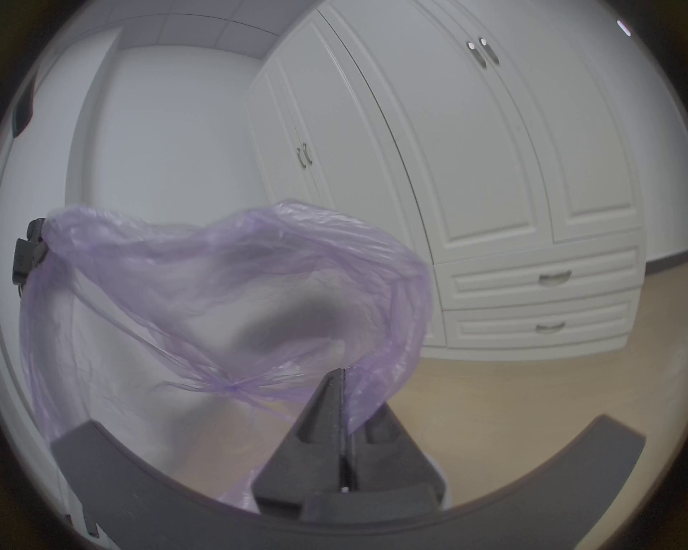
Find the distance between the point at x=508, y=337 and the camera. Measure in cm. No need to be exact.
52 centimetres
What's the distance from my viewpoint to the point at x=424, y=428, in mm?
465 millimetres
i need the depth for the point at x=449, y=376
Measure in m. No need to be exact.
0.63 metres
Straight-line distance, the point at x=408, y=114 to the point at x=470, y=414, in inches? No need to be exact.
39 inches
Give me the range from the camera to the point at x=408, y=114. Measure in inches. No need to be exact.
18 inches
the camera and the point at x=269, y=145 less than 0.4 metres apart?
no
